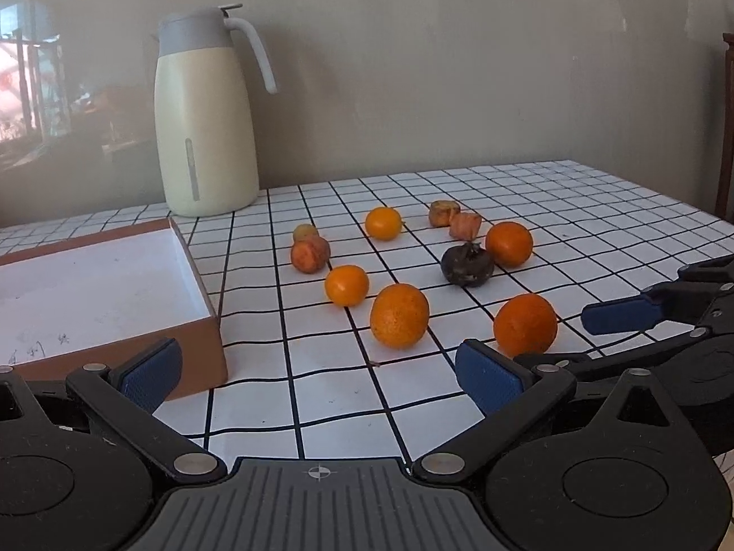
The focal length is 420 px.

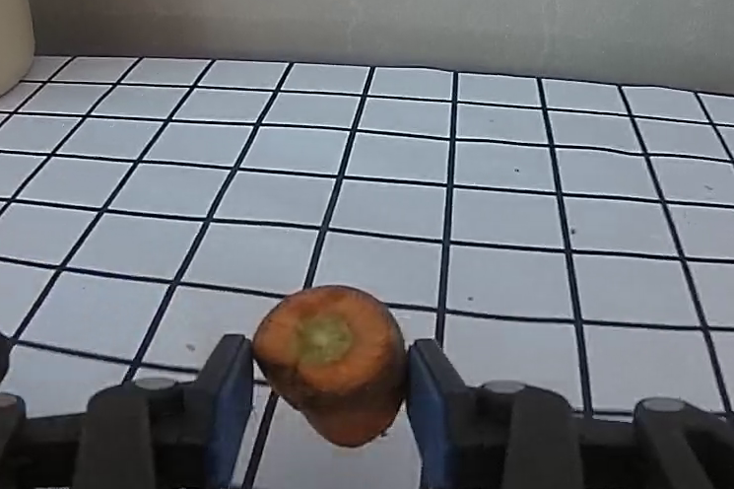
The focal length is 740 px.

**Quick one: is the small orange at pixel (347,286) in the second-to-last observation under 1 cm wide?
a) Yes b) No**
b)

